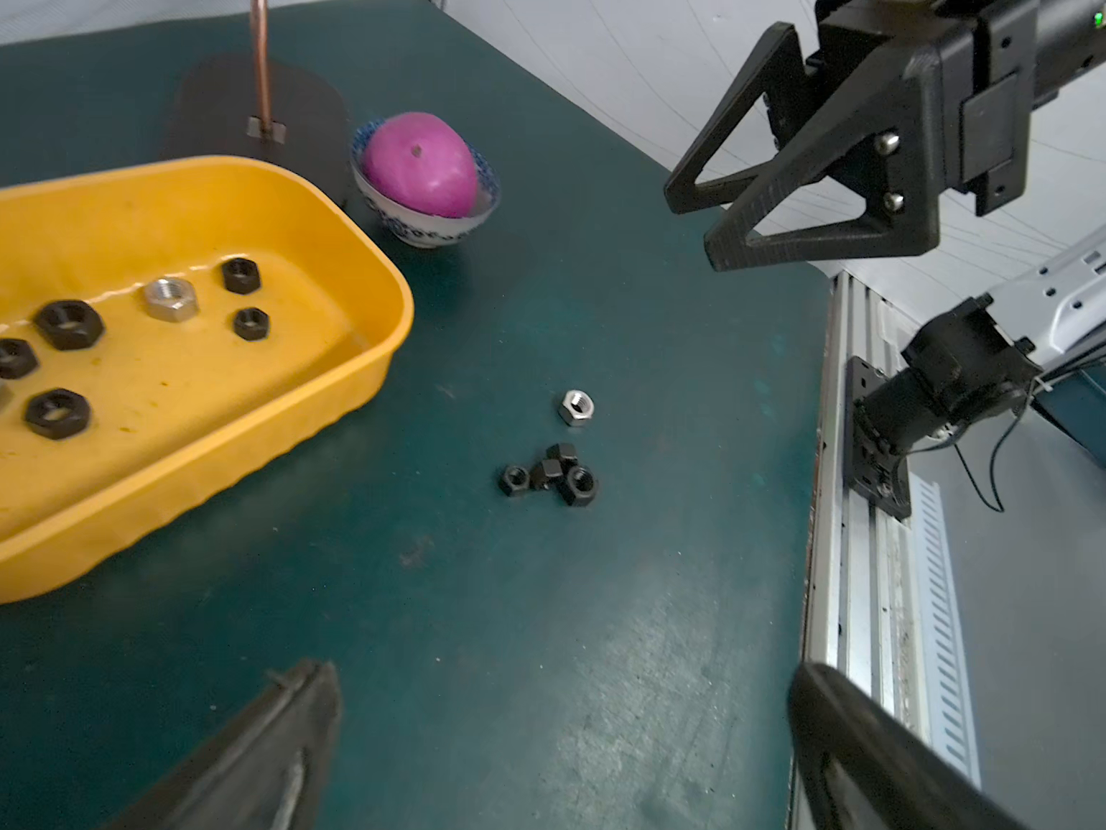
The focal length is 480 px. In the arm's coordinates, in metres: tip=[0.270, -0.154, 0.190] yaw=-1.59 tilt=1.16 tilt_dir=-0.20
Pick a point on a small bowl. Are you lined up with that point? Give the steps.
Small bowl: at (430, 231)
Going straight down, the gripper lands at: (428, 763)
Error right in the image ≈ -0.055 m
Error up in the image ≈ 0.310 m
Image right, in the arm's axes = (cos(yaw), sin(yaw)) = (cos(-1.59), sin(-1.59)) = (-0.019, -1.000)
Image up, in the arm's axes = (-sin(yaw), cos(yaw)) = (1.000, -0.019)
Move = error right * image right + error up * image up = -0.055 * (-0.019, -1.000) + 0.310 * (1.000, -0.019) = (0.311, 0.049) m
Goal = tip + move = (0.270, -0.154) + (0.311, 0.049) = (0.581, -0.105) m
Distance to move = sqrt(0.311^2 + 0.049^2) = 0.315 m
Lined up (within 0.02 m)? 0.315 >= 0.02, so no
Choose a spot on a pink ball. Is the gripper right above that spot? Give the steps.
Pink ball: at (416, 159)
Going straight down, the gripper lands at: (428, 763)
Error right in the image ≈ -0.073 m
Error up in the image ≈ 0.324 m
Image right, in the arm's axes = (cos(yaw), sin(yaw)) = (cos(-1.59), sin(-1.59)) = (-0.019, -1.000)
Image up, in the arm's axes = (-sin(yaw), cos(yaw)) = (1.000, -0.019)
Move = error right * image right + error up * image up = -0.073 * (-0.019, -1.000) + 0.324 * (1.000, -0.019) = (0.325, 0.067) m
Goal = tip + move = (0.270, -0.154) + (0.325, 0.067) = (0.595, -0.087) m
Distance to move = sqrt(0.325^2 + 0.067^2) = 0.332 m
Lined up (within 0.02 m)? 0.332 >= 0.02, so no
